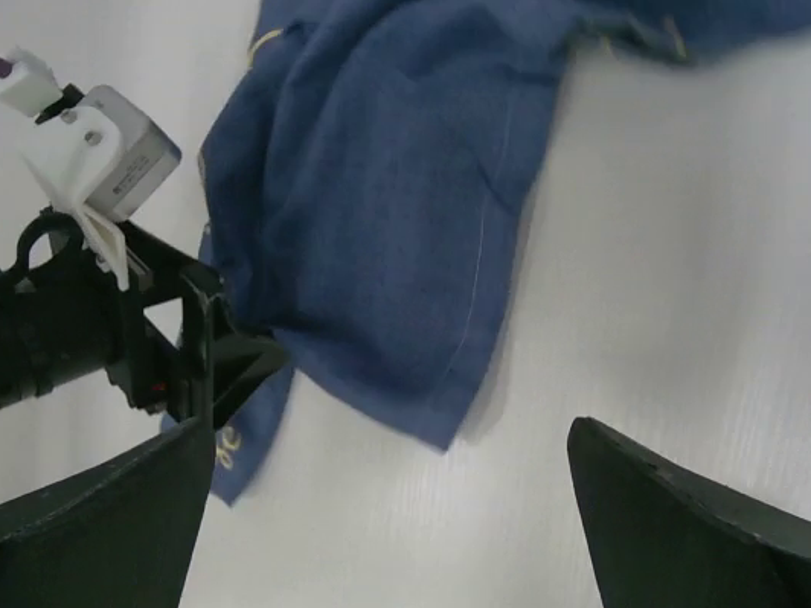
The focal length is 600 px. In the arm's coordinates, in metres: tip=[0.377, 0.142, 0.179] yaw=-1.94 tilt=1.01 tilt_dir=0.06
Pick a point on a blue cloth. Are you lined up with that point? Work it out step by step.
Blue cloth: pixel (372, 154)
Spot straight below the gripper: (576, 391)
Gap right in the picture ~ -0.114 m
Gap up in the picture ~ 0.128 m
Picture right, in the arm's axes = (cos(yaw), sin(yaw)) = (cos(-1.94), sin(-1.94)) = (-0.361, -0.933)
Picture up, in the arm's axes = (-sin(yaw), cos(yaw)) = (0.933, -0.361)
Move = gap right * picture right + gap up * picture up = -0.114 * (-0.361, -0.933) + 0.128 * (0.933, -0.361) = (0.161, 0.060) m
New position = tip + move = (0.377, 0.142) + (0.161, 0.060) = (0.538, 0.202) m
Distance to move = sqrt(0.161**2 + 0.060**2) = 0.172 m
Lined up (within 0.02 m)? 0.172 >= 0.02, so no
